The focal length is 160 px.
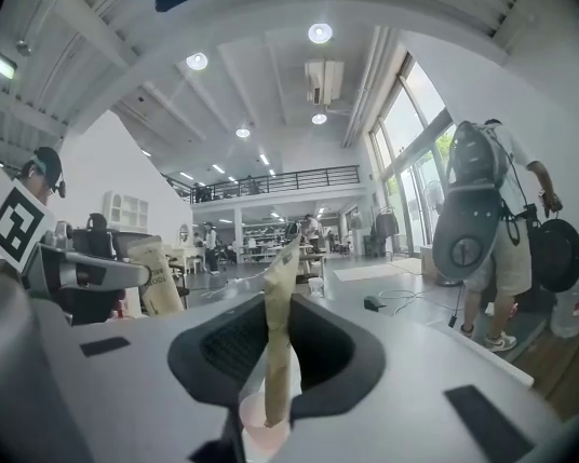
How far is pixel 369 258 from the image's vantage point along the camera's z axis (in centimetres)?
442.9

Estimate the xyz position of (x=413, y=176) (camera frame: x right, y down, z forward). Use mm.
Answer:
(2776, -1166, 3036)

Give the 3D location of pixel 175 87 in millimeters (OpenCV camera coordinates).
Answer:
(-3496, -4315, 3232)

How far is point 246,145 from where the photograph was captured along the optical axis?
229.90 inches

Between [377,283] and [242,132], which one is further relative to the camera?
[242,132]

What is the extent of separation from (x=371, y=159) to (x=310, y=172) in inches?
83.72

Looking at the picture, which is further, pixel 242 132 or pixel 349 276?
pixel 242 132

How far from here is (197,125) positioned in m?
4.883

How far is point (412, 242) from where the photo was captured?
351.1 centimetres

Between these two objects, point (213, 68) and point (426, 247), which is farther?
point (213, 68)

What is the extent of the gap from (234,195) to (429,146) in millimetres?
6264

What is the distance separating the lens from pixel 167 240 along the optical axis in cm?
360.9

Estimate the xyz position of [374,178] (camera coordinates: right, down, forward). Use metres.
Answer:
(2.537, -1.530, 4.405)

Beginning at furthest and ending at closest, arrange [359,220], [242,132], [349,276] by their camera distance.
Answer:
1. [359,220]
2. [242,132]
3. [349,276]

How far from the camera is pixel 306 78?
3154 millimetres

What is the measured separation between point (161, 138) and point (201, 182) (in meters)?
2.685

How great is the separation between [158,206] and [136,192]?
28.99 inches

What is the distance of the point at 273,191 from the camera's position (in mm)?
5922

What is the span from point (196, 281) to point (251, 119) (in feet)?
18.232

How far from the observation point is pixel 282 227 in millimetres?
6020

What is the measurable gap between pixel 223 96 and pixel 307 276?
5.795 metres

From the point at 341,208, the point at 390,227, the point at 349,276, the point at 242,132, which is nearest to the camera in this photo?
the point at 349,276

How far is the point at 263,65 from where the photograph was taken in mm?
3111
